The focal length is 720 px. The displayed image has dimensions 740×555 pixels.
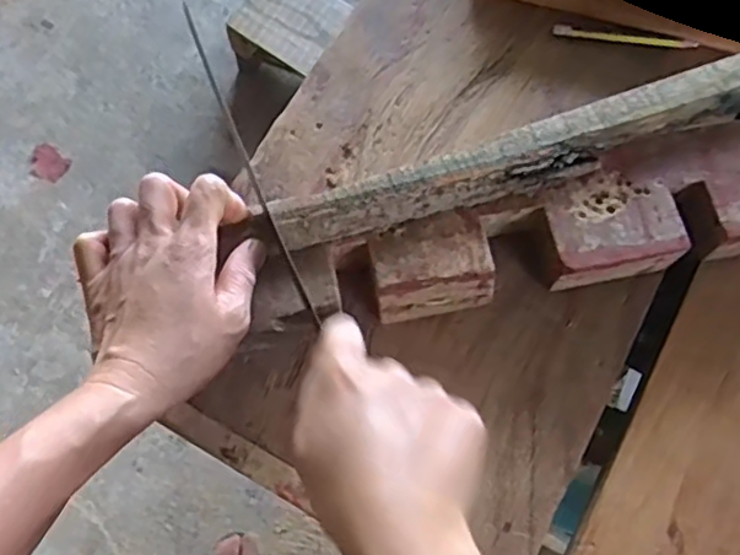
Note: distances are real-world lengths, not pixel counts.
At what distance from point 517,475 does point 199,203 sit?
24.4 cm

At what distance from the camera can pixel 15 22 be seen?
1.50m

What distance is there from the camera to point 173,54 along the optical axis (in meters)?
1.50

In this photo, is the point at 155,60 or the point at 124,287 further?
the point at 155,60

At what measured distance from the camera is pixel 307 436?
339 mm

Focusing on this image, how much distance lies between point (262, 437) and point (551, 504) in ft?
0.58

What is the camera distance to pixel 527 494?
1.410 feet

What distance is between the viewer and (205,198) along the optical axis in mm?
390

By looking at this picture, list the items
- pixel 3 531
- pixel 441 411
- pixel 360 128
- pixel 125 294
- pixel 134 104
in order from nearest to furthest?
pixel 3 531 → pixel 441 411 → pixel 125 294 → pixel 360 128 → pixel 134 104

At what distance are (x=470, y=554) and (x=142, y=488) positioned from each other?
104.6 cm

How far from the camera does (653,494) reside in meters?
0.43

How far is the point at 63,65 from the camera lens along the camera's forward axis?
148.0 cm

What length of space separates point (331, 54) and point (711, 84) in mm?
256

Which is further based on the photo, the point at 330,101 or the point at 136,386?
the point at 330,101

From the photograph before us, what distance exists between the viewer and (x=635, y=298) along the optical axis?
474mm

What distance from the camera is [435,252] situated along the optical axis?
0.44 metres

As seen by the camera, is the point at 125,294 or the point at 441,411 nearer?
the point at 441,411

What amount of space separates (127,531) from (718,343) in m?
1.04

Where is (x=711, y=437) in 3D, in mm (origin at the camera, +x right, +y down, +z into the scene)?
(210, 99, 444)

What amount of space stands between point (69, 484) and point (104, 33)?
1.40m

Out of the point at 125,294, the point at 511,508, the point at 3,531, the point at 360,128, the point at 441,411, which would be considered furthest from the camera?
the point at 360,128

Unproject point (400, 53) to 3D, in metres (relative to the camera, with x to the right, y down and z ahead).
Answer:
(0.023, -0.165, 0.530)

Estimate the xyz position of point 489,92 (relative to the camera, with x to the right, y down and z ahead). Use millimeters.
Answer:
(86, -133, 521)
